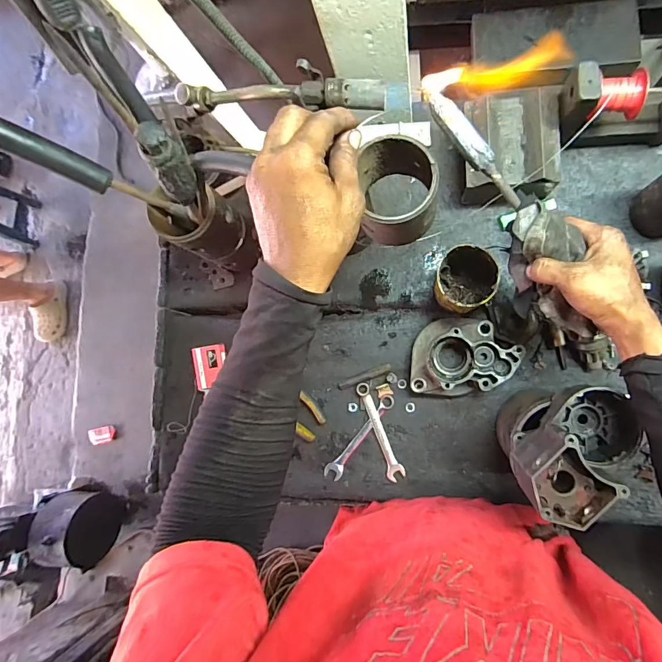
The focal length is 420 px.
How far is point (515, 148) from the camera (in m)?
0.516
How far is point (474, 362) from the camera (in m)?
0.536
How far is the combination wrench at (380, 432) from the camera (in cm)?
60.1
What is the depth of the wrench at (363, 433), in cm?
60.5
